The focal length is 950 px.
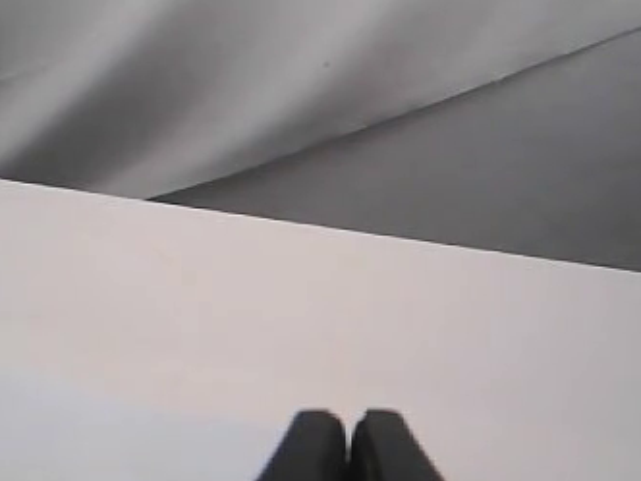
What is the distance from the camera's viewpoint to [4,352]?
0.61 metres

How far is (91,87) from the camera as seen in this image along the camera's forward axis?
43.87 inches

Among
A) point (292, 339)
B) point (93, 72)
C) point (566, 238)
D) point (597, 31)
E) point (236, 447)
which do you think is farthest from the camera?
point (93, 72)

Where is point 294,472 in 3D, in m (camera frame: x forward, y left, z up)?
(0.097, 0.003, -0.024)

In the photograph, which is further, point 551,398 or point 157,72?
point 157,72

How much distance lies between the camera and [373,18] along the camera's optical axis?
985 millimetres

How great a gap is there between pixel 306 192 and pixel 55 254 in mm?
400

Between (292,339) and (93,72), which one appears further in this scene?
(93,72)

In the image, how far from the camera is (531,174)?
100.3 cm

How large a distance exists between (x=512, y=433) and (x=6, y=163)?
2.836 ft

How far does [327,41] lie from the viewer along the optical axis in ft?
3.32

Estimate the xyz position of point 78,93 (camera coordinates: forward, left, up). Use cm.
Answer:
(112.4, 28.3, 17.1)

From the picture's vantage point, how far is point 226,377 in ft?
1.89

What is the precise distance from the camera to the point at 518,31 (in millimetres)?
954

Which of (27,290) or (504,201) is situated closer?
(27,290)

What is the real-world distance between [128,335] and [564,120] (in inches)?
21.23

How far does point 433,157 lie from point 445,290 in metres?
0.37

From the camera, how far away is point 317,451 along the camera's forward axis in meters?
0.10

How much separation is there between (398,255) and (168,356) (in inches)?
8.71

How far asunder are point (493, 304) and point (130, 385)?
0.841 ft

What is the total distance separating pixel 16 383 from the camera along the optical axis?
574 millimetres

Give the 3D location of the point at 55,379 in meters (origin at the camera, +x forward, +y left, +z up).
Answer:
(0.578, 0.161, -0.084)

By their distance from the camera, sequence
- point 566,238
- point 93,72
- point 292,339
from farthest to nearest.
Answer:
point 93,72 > point 566,238 > point 292,339
